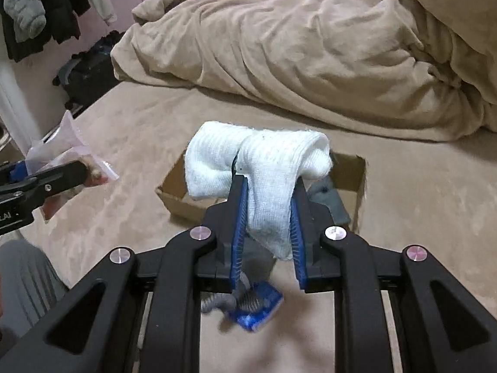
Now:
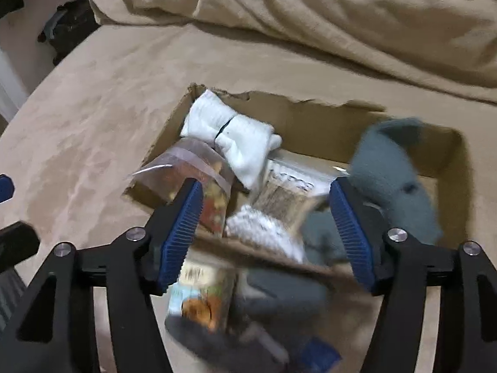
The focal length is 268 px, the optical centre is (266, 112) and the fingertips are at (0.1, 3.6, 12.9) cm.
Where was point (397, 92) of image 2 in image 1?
[337, 137]
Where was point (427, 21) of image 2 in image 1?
[356, 86]
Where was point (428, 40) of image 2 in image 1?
[359, 99]
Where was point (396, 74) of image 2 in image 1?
[338, 124]
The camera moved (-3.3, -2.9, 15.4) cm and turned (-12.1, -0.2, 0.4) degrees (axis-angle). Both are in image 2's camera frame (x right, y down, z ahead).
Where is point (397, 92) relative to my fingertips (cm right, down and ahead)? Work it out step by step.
In image 1: (337, 137)
Lens distortion: too large to triangulate
Estimated depth ≈ 30.3 cm
Right of the camera ≈ 16.2 cm
Down from the camera ≈ -2.4 cm
From the fingertips = (right, down, depth) - fingertips = (16.2, -2.4, 30.3) - (0.1, 3.6, 12.9) = (16.1, -6.0, 17.4) cm
Between the fingers? no
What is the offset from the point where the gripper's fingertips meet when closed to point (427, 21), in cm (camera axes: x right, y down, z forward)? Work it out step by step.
In image 1: (356, 86)
Lens distortion: too large to triangulate
Estimated depth ≈ 25.4 cm
Right of the camera ≈ 18.5 cm
Down from the camera ≈ -10.4 cm
From the fingertips = (right, down, depth) - fingertips = (18.5, -10.4, 25.4) - (0.1, 3.6, 12.9) = (18.4, -14.0, 12.5) cm
Between the fingers? no
